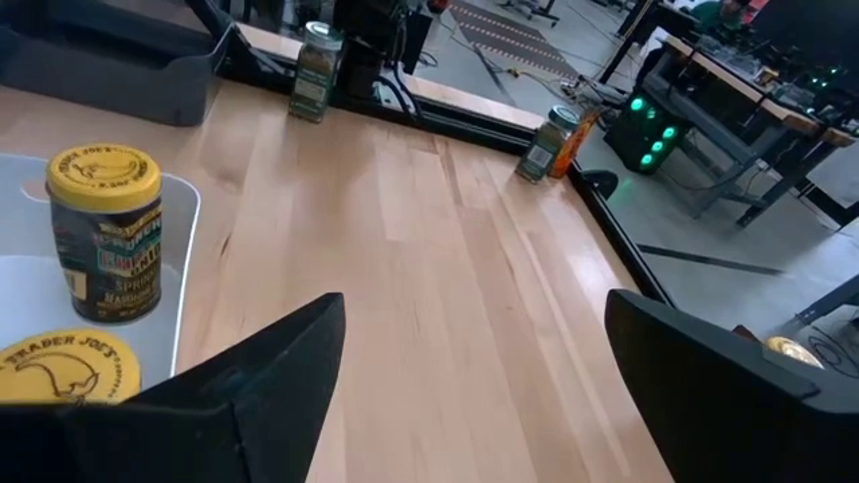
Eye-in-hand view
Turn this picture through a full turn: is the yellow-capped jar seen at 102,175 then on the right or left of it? Left
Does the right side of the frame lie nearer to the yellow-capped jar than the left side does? No
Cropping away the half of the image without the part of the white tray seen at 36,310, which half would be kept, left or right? Left
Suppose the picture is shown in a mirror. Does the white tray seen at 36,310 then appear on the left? No
